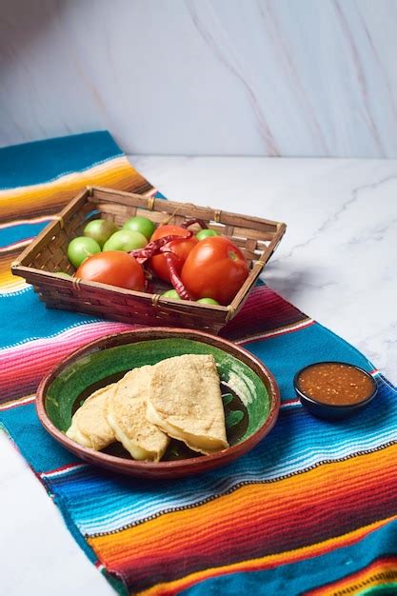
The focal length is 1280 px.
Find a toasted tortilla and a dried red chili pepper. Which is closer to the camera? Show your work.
Toasted tortilla: at (188, 402), depth ~ 110.0 cm
Dried red chili pepper: at (168, 255), depth ~ 133.2 cm
Comparison: 110.0 < 133.2
Closer: toasted tortilla
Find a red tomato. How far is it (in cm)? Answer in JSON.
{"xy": [214, 269], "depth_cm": 127.8}
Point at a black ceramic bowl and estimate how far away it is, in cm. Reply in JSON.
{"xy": [332, 407], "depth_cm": 112.4}
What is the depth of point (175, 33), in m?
1.651
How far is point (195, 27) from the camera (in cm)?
163.7
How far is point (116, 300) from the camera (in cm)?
126.6
